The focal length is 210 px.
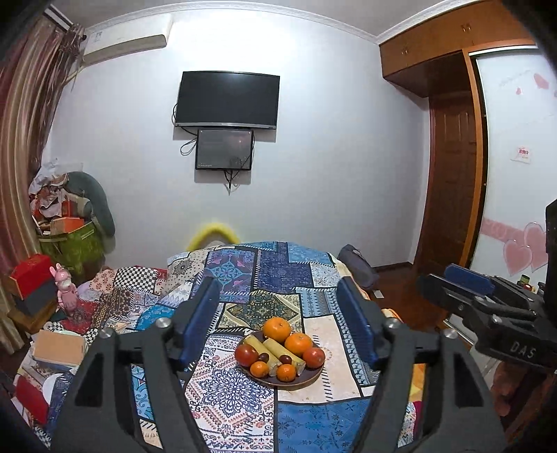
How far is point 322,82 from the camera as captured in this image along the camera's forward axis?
4.839 feet

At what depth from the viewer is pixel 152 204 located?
1.400 metres

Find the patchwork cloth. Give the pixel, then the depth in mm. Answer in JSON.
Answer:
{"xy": [265, 275], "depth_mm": 742}

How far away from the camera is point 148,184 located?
4.446ft

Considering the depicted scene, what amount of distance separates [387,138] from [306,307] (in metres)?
1.832

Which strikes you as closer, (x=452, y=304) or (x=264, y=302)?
(x=452, y=304)

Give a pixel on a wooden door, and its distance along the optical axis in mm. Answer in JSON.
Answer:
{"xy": [453, 181], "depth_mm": 1587}

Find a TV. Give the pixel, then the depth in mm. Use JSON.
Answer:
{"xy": [227, 100], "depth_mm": 1292}

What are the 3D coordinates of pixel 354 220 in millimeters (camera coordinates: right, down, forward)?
(683, -42, 1873)

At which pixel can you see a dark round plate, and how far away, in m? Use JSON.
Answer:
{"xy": [306, 380], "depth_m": 0.333}

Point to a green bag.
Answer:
(70, 244)

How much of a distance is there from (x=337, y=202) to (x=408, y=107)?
4.531 ft

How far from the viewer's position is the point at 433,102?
1.641 meters

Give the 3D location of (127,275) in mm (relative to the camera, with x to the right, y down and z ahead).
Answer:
(-747, 246, 837)

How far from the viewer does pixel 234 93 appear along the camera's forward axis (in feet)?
4.231

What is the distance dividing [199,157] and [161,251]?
0.788 metres

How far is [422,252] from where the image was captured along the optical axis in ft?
6.579

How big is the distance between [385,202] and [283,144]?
3.761 ft

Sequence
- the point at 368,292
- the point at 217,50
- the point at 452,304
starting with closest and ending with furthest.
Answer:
the point at 452,304 → the point at 217,50 → the point at 368,292

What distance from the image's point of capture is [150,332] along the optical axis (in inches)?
2.54

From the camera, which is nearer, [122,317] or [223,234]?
[122,317]

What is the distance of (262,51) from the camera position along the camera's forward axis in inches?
50.75
